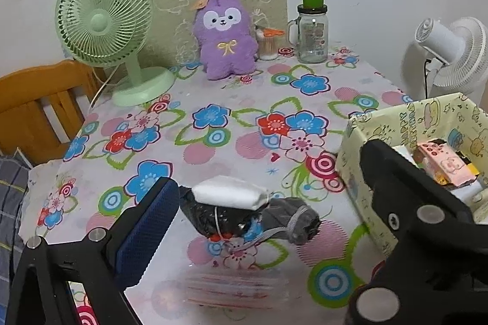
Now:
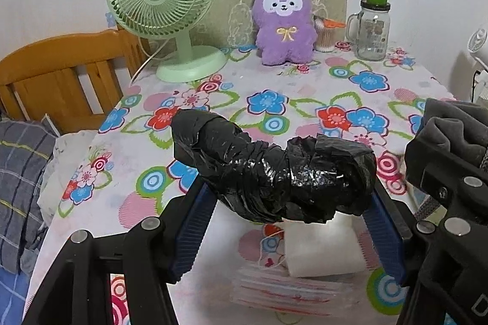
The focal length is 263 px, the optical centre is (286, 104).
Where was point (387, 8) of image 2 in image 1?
[324, 10]
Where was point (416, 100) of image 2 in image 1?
[357, 97]
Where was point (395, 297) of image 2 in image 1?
[337, 291]
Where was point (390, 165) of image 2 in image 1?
[328, 164]
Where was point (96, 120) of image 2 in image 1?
[62, 150]
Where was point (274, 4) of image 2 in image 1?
[213, 20]
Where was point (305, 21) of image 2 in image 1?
[244, 33]
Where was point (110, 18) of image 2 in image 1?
[65, 49]
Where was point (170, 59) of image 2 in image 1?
[122, 83]
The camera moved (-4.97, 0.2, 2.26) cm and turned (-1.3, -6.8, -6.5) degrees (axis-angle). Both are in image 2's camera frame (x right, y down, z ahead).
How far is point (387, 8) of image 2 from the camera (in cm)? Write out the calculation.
Match in image 1: (324, 10)
Lens distortion: too large to triangulate
Estimated depth ≈ 53.6 cm
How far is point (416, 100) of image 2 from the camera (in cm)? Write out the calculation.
Match in image 1: (357, 97)
Lens distortion: too large to triangulate
Estimated depth ≈ 46.3 cm
